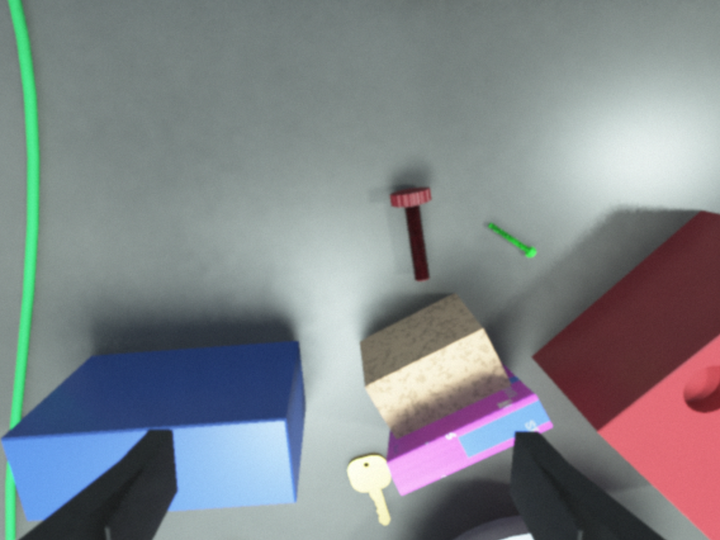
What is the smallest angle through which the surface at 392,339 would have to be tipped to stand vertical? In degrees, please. 0 deg
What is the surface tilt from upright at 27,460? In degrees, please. 90 deg
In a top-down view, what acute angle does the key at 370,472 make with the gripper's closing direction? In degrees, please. 74 deg
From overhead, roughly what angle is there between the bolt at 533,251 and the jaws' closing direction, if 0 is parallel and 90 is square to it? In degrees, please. 33 deg
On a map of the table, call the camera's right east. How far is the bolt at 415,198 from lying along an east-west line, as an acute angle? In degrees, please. 80 deg
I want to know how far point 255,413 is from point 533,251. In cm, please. 15.4 centimeters
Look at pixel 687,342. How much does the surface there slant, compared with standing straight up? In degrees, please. 0 deg
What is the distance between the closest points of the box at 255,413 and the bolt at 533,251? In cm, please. 11.4 centimeters
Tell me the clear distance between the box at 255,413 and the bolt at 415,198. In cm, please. 6.9 centimeters
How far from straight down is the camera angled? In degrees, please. 17 deg
